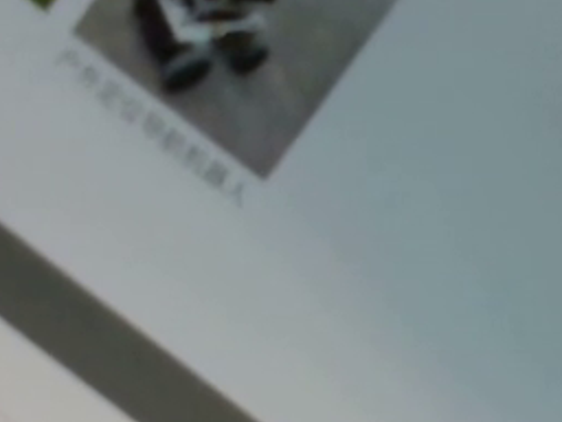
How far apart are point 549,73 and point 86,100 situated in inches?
1.88

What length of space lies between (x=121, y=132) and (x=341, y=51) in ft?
0.080

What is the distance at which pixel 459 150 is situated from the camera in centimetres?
13.2

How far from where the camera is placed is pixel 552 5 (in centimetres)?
13.1

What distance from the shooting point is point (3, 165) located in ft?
0.475

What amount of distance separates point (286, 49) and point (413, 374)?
35 millimetres

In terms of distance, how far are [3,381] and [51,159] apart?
0.93 inches

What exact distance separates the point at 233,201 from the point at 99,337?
0.020 m

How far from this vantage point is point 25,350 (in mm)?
142

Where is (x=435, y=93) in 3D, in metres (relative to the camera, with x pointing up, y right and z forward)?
(0.012, 0.015, 0.133)

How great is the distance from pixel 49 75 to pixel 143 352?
3.0 cm

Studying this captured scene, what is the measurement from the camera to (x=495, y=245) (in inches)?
5.13

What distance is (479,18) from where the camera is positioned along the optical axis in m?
0.133

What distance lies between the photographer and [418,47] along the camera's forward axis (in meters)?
0.134

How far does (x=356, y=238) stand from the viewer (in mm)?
134

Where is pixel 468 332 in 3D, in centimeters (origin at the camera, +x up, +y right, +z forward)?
(-1.2, 1.8, 13.0)

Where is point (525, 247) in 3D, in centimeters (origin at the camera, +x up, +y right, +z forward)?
(-0.3, 2.4, 12.9)

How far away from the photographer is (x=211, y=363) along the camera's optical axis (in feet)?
0.449
